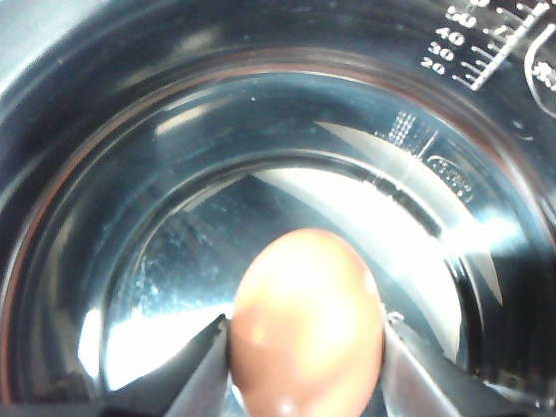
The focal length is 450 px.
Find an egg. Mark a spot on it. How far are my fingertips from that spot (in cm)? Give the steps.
Where the fingertips would meet: at (311, 324), depth ≈ 13.4 cm
Egg: at (306, 324), depth ≈ 10.9 cm
Ahead = object depth - fingertip depth = 10.9 - 13.4 = -2.5 cm
Right of the fingertips ≈ -0.1 cm
Down from the fingertips ≈ -0.5 cm
Straight-line distance = √(ahead² + right² + down²) = √((-2.5)² + (-0.1)² + (-0.5)²) = 2.6 cm
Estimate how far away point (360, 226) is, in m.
0.172
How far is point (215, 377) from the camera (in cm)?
10.9
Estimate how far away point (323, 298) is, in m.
0.111
